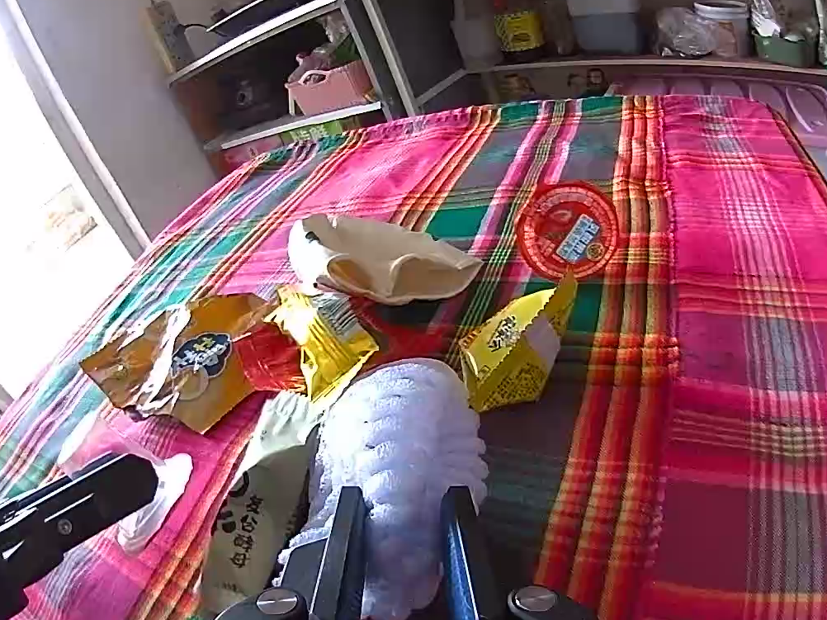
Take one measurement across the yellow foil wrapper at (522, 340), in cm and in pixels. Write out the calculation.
Actual size ~ 3.1 cm
Opposite edges: (506, 306), (544, 386)
Size in the image = sqrt((544 - 506)**2 + (386 - 306)**2) = 89 px
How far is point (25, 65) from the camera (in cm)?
88.9
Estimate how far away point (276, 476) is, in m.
0.131
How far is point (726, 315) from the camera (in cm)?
17.2
